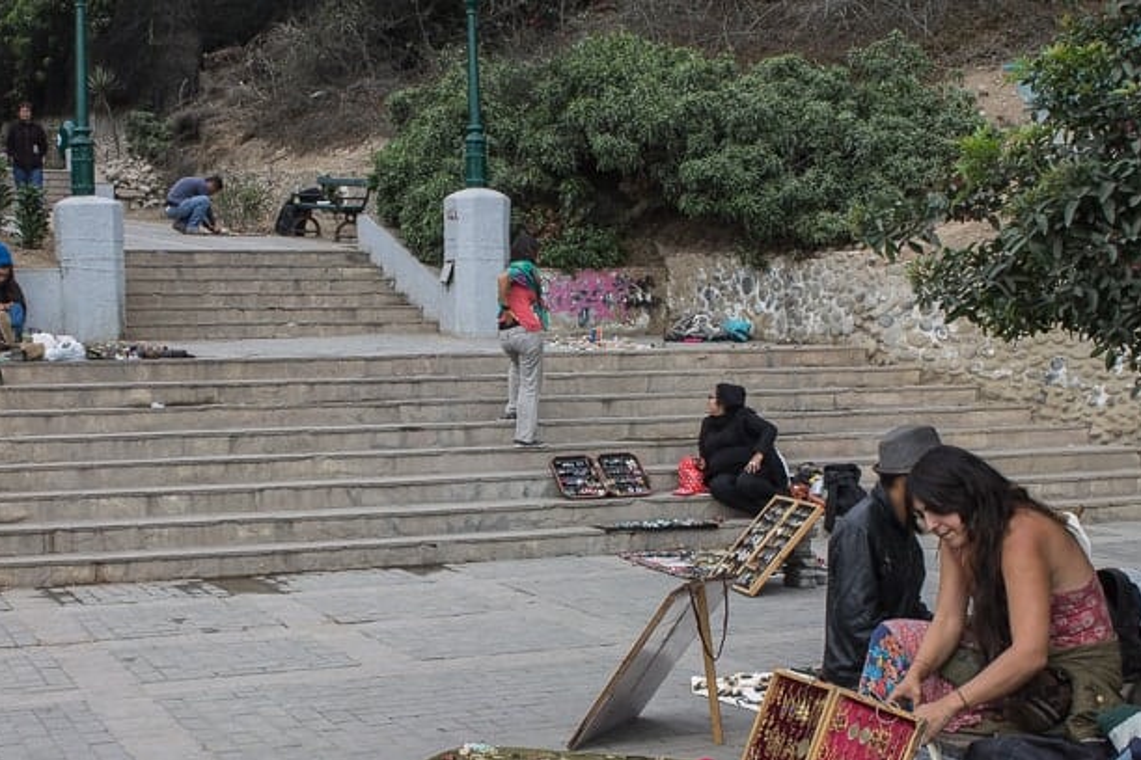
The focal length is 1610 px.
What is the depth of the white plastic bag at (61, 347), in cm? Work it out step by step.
Endpoints: (44, 347), (85, 348)
True size ≈ 36.6 cm
Size in the image = √((85 − 44)² + (348 − 347)²) = 41 px
Depth = focal length × true size ÷ size in the image = 1610 × 36.6 ÷ 41 = 1437.2 cm
